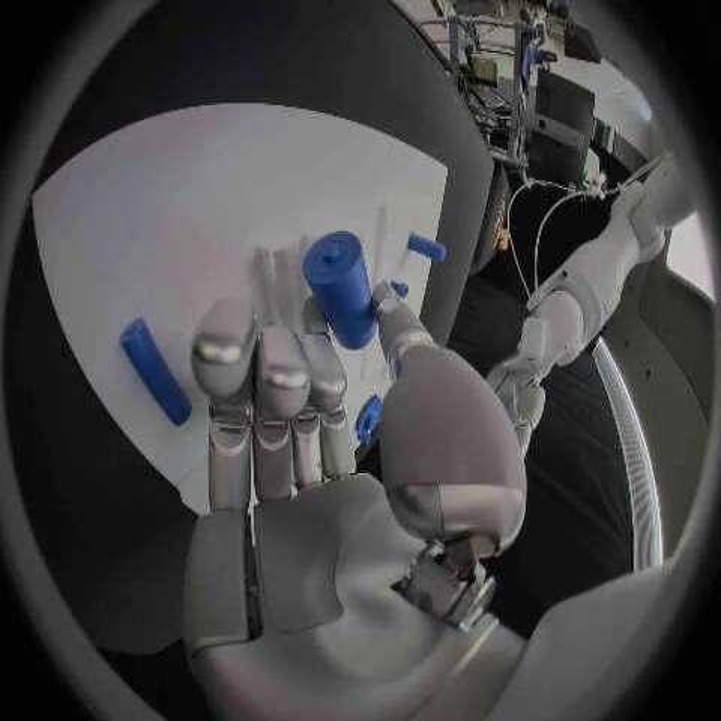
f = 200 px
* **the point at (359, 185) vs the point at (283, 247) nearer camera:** point at (283, 247)
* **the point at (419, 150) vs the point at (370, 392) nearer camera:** point at (419, 150)
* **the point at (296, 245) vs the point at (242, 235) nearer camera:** point at (242, 235)
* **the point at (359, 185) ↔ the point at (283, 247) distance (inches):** 3.0
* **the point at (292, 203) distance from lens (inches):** 4.2
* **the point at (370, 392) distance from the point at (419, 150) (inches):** 10.8
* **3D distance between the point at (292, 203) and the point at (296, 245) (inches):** 0.9
